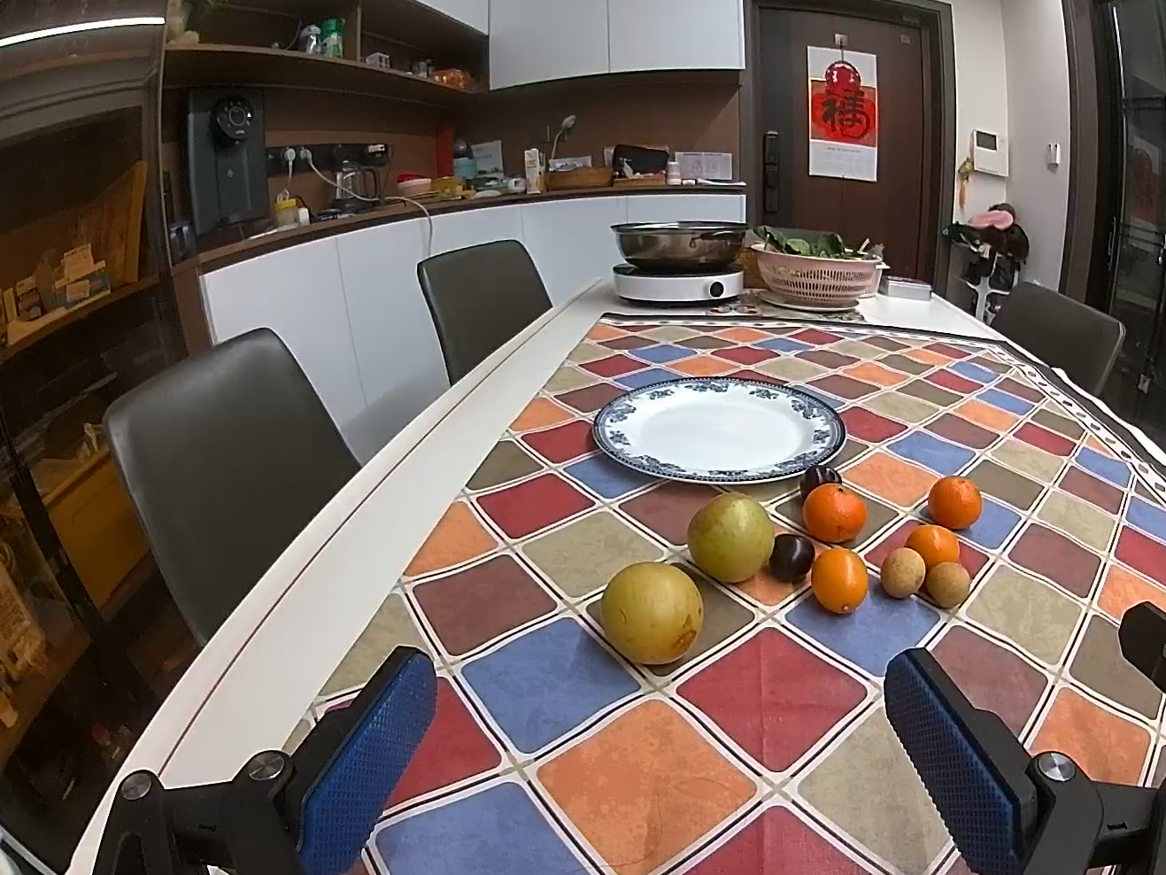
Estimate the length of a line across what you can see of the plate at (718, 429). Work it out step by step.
True span ≈ 21.6 cm
Opposite edges: (593, 430), (844, 430)
Span in the image = 844 − 593 = 251 px
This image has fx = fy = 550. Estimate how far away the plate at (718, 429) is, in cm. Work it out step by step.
Distance = focal length × true span ÷ span in the image = 550 × 21.6 ÷ 251 = 47.3 cm
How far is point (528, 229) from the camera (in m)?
1.909
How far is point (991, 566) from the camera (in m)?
0.307
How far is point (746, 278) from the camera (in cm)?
105.6
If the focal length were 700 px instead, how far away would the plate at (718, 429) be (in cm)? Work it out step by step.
Distance = focal length × true span ÷ span in the image = 700 × 21.6 ÷ 251 = 60.2 cm
